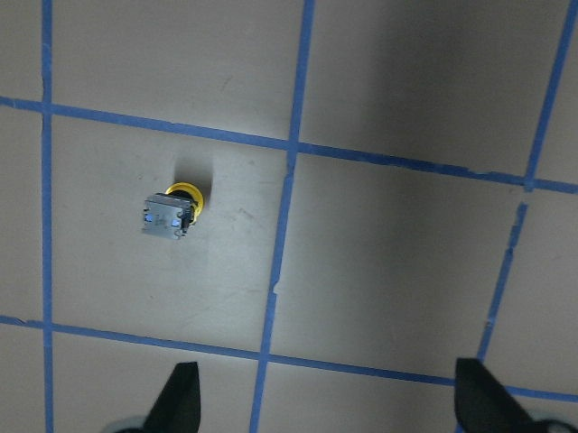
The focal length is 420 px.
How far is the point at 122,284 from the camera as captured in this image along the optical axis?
45.4 centimetres

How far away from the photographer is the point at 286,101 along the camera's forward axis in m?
0.405

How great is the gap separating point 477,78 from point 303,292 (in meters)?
0.276

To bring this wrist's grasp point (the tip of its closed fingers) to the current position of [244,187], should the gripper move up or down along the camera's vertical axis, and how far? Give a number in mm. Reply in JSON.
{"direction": "up", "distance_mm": 89}

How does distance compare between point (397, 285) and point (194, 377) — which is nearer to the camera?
point (194, 377)

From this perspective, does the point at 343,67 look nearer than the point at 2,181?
Yes

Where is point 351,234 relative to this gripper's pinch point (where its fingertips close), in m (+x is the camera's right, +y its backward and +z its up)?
(0.051, -0.279, 0.041)

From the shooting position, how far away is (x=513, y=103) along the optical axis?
406 mm

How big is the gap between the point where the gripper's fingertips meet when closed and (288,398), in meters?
0.365

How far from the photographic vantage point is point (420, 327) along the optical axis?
18.40 inches

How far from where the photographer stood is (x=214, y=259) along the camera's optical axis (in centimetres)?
44.7

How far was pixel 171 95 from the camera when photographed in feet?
1.325

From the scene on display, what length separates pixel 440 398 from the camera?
0.491 m

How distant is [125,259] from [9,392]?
0.227 m

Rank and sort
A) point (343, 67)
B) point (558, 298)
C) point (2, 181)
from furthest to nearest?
point (558, 298)
point (2, 181)
point (343, 67)

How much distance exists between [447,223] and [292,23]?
0.823ft

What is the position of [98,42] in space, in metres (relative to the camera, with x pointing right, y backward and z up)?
(-0.181, -0.392, 0.165)

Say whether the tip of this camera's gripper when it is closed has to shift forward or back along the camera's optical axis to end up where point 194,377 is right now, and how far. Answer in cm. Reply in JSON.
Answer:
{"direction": "back", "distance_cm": 2.1}

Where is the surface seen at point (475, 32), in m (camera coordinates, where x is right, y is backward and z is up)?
(0.171, -0.389, 0.174)

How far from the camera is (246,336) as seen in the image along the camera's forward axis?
18.53 inches

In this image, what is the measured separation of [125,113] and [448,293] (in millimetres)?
384

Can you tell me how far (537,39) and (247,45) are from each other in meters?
0.273

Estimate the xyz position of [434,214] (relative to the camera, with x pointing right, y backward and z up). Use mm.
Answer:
(149, -434, 4)

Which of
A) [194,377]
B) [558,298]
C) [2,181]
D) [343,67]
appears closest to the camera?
[194,377]

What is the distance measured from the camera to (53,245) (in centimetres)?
44.3

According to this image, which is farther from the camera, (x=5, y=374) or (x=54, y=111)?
(x=5, y=374)

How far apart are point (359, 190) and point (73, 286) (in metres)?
0.325
